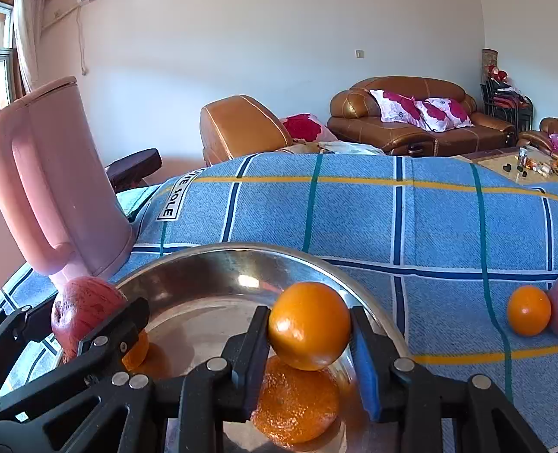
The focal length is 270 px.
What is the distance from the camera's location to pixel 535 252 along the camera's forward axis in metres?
0.151

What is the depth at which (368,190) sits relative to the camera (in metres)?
0.225

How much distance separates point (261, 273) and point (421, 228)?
13.7 centimetres

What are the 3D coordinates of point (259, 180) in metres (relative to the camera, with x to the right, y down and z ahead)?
(-0.019, -0.045, 0.261)

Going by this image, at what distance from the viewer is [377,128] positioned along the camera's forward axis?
6.061 feet

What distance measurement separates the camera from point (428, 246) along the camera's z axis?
0.637ft

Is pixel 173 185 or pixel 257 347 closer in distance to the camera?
pixel 257 347

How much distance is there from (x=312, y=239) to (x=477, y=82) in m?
4.357

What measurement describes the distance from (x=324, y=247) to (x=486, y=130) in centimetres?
303.5

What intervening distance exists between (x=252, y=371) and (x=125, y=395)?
0.042 meters

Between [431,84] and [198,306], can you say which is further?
[431,84]

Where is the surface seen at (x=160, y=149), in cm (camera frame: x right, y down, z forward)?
(-104.3, -68.3, 209.0)

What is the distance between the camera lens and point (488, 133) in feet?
6.568

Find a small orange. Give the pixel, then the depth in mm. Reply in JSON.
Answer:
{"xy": [528, 309], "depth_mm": 111}

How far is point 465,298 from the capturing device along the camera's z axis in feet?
0.528

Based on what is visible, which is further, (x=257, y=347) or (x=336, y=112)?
(x=336, y=112)

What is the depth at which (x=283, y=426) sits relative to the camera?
9.4 cm

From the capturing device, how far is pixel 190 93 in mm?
1958

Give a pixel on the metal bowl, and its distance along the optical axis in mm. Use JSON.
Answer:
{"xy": [201, 267], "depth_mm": 205}

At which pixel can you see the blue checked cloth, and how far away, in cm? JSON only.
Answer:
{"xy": [391, 216], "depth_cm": 21.2}
